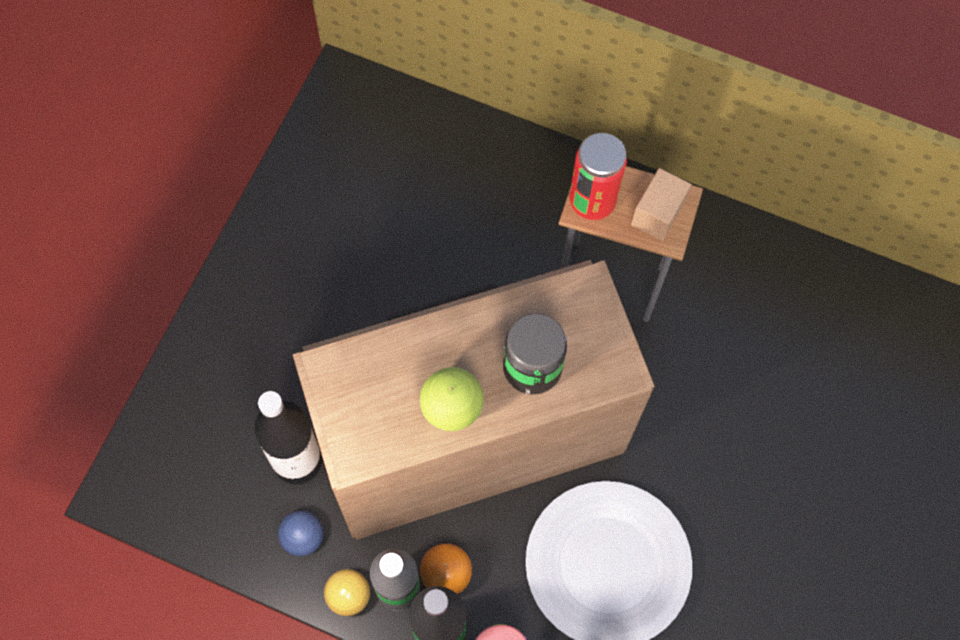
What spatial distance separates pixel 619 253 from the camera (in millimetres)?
2107

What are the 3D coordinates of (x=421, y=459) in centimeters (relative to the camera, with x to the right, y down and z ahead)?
(-7.5, 17.9, 164.9)

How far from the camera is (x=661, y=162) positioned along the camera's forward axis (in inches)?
84.11

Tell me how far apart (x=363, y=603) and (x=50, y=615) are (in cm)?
98.0

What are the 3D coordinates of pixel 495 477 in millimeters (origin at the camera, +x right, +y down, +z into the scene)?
(22, 228, 1855)

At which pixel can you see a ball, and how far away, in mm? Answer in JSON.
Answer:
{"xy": [347, 592], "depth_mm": 1839}

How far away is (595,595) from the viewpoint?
1904mm

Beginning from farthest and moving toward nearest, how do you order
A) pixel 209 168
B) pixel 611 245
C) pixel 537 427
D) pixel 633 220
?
pixel 209 168
pixel 611 245
pixel 633 220
pixel 537 427

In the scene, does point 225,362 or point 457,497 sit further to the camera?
point 225,362

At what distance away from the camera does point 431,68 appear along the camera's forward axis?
2.173 meters

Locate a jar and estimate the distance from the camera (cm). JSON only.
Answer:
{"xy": [534, 353], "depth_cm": 158.8}

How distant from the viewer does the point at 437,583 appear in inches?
72.83

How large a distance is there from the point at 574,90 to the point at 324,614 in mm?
901

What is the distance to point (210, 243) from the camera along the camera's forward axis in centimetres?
282.8

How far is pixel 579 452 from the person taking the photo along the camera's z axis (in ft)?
6.177

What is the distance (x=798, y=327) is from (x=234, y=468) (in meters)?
0.920

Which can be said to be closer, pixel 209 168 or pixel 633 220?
pixel 633 220

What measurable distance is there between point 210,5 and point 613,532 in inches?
69.18

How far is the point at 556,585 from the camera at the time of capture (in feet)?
6.246
